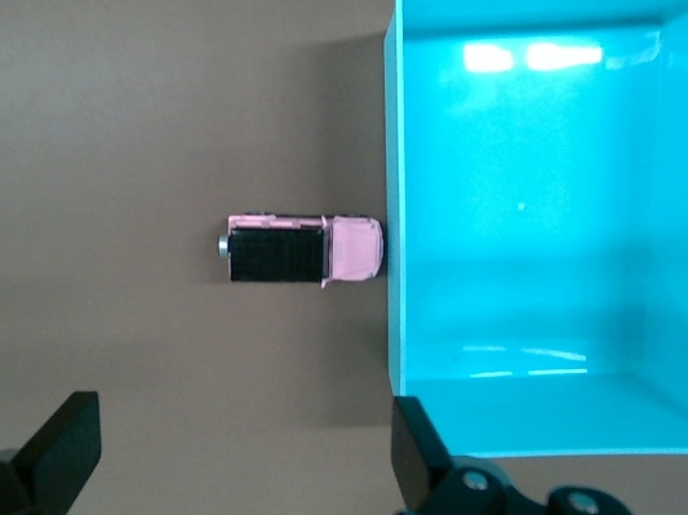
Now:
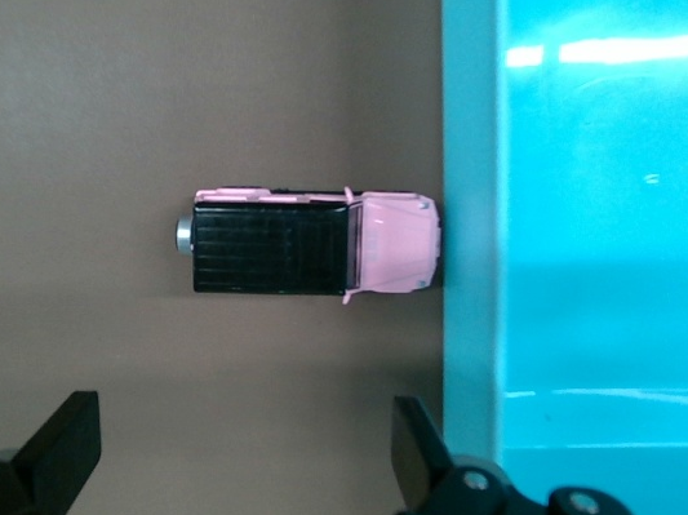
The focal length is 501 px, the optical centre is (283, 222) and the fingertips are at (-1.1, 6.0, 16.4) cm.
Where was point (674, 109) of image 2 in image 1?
[534, 162]
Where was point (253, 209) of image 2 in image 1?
[266, 231]
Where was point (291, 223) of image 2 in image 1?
[288, 240]
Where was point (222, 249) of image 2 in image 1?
[248, 255]
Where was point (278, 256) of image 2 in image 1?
[281, 260]
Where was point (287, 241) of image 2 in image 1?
[286, 250]
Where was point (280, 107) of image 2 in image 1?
[281, 161]
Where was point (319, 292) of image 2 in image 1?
[306, 280]
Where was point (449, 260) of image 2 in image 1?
[390, 258]
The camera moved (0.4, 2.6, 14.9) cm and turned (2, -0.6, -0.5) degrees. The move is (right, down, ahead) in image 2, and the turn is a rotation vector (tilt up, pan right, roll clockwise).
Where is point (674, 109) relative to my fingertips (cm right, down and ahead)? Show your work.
Match in image 1: (534, 162)
Lens distortion: small
Corrected for the turn = (534, 162) rotated by (-2, 0.6, 0.5) degrees = (540, 182)
Disparity in x = 540 - 674 = -134 px
Pixels from centre = 540 - 283 = 257 px
Depth = (focal length * move right - pixels from centre * move ahead) / disparity = (501 * 0.4 - 257 * 14.9) / (-134) = (200.4 - 3829.3) / (-134) = -3628.9 / (-134) = 27.1 cm
Right of the camera: about 21.4 cm
Down from the camera: about -6.2 cm
From the fingertips = (right, down, depth) - fingertips = (21.4, -6.2, 27.1) - (-1.1, 6.0, 16.4) = (22.5, -12.2, 10.7) cm
If I closed now, would that point be between the fingertips? no
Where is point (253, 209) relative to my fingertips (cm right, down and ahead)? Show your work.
Match in image 1: (266, 231)
Lens distortion: small
Corrected for the turn = (266, 231) rotated by (-2, 0.6, 0.5) degrees = (271, 248)
Disparity in y = 248 - 209 = 39 px
Pixels from centre = 248 - 222 = 26 px
Depth = (focal length * move down - pixels from centre * move ahead) / disparity = (501 * 2.6 - 26 * 14.9) / 39 = (1302.6 - 387.4) / 39 = 915.2 / 39 = 23.5 cm
Right of the camera = (x - centre x) * depth / focal length = (253 - 283) * 23.5 / 501 = -1.4 cm
Down from the camera = (y - centre y) * depth / focal length = (209 - 222) * 23.5 / 501 = -0.6 cm
From the fingertips = (right, down, depth) - fingertips = (-1.4, -0.6, 23.5) - (-1.1, 6.0, 16.4) = (-0.3, -6.6, 7.1) cm
If I closed now, would that point be between the fingertips? no
